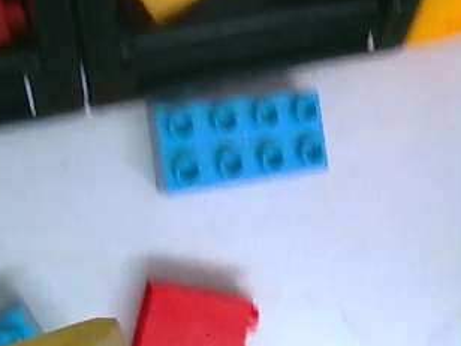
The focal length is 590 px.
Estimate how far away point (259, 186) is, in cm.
23.9
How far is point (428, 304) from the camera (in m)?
0.265
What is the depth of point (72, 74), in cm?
17.1
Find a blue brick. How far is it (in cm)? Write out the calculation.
Pixel: (240, 141)
Opposite edges: (153, 149), (322, 129)
Apparent size = sqrt((322 - 153)^2 + (149 - 129)^2) = 170 px
Physical size ≈ 6.5 cm
Depth = focal length * physical size / apparent size = 590 * 6.5 / 170 = 22.6 cm
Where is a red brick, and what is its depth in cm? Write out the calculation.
Pixel: (195, 333)
Opposite edges: (135, 327), (248, 344)
Apparent size = sqrt((248 - 135)^2 + (344 - 327)^2) = 114 px
Physical size ≈ 4.1 cm
Depth = focal length * physical size / apparent size = 590 * 4.1 / 114 = 21.2 cm
